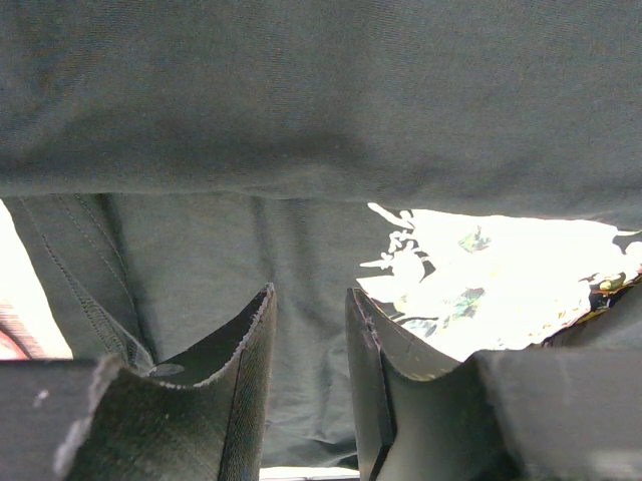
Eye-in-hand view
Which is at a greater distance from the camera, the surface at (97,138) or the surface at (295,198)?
The surface at (295,198) is deeper.
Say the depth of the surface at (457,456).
Around 4.3 cm.
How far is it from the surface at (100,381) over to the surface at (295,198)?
Looks like 14.8 cm.
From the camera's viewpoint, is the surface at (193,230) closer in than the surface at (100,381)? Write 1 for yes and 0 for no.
0
